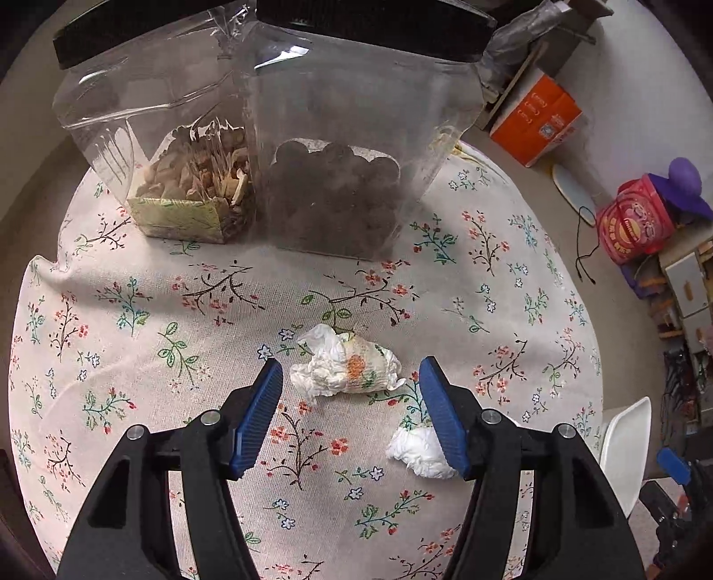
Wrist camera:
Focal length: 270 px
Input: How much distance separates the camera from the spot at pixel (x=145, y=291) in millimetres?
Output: roughly 132 mm
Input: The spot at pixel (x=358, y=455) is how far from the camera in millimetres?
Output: roughly 145 mm
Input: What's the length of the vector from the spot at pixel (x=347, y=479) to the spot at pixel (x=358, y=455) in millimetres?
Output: roughly 17 mm
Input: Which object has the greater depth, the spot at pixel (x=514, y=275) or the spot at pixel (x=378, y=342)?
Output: the spot at pixel (x=514, y=275)
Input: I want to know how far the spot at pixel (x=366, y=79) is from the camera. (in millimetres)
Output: roughly 68 mm
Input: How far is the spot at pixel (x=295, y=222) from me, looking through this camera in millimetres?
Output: roughly 156 mm
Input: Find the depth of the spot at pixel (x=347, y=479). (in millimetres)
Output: roughly 138 mm
